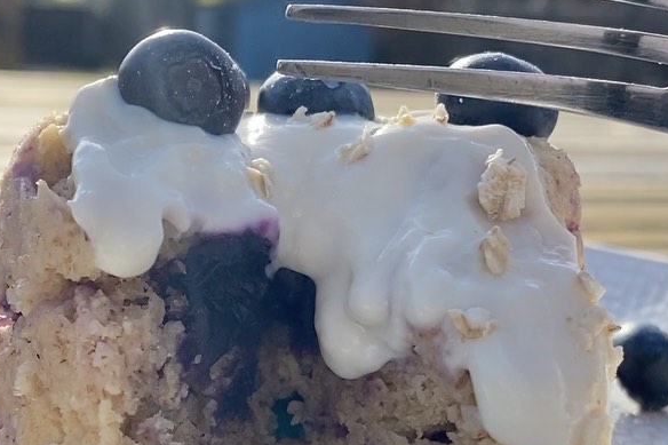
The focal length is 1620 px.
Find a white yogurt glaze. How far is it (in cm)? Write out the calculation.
Position in the image: (381, 248)
Edges: (74, 106), (610, 354)
Apparent span = √((610 - 74)² + (354 - 106)²) = 591 px
True span ≈ 6.5 cm
Depth = focal length × true span / apparent span = 1620 × 6.5 / 591 = 17.8 cm
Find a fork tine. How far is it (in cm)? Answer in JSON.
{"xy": [507, 87], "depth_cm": 19.0}
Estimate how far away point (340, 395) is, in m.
0.194
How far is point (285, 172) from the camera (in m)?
0.190
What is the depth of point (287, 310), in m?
0.196
